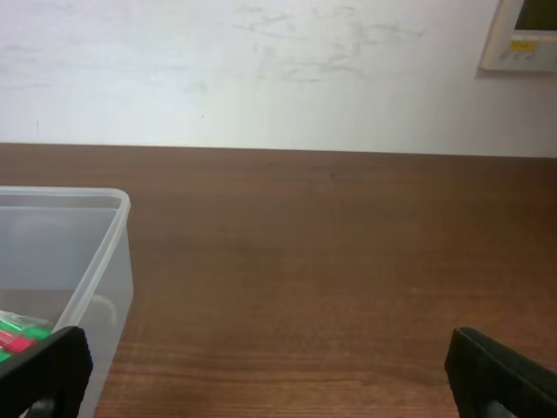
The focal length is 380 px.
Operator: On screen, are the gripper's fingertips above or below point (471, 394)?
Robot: above
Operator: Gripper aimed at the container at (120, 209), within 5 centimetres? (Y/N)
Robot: N
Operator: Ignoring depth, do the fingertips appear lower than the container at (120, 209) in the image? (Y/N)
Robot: Y
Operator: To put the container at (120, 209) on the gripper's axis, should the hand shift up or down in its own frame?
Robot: down
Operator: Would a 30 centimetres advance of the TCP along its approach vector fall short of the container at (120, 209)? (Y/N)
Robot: N
